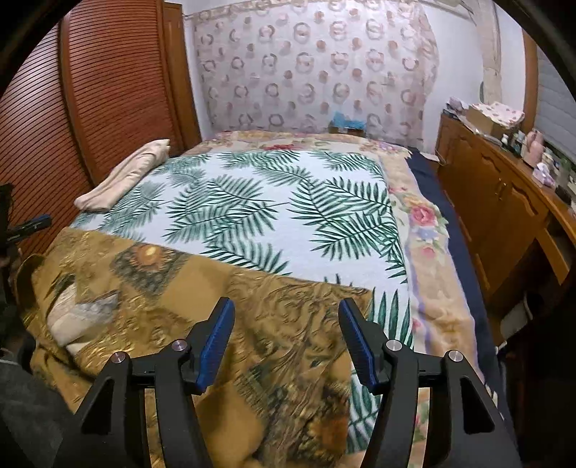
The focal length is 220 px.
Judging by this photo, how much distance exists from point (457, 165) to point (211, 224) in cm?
183.1

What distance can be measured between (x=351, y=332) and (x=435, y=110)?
7.403 feet

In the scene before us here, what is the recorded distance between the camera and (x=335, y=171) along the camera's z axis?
1.107 feet

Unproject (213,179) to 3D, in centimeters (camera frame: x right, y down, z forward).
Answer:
(-12.2, -11.0, 34.6)

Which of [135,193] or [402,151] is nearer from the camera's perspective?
[135,193]

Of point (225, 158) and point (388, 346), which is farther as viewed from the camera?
point (225, 158)

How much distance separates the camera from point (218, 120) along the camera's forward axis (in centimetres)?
202.9

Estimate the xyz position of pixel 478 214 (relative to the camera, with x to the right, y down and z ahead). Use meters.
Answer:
(1.200, -0.199, 1.016)

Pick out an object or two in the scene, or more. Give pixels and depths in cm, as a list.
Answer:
- bed (428, 274): 52.4 cm
- single gold-patterned garment (202, 306): 15.9 cm

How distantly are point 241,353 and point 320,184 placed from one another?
247 mm

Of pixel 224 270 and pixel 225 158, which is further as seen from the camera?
pixel 225 158

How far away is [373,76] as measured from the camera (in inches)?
55.69

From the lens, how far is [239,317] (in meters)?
0.155

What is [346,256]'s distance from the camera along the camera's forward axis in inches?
8.43

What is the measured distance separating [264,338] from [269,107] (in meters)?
2.203

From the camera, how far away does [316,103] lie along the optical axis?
1733 millimetres

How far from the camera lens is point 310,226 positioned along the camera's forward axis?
24.7cm

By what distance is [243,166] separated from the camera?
0.373 m
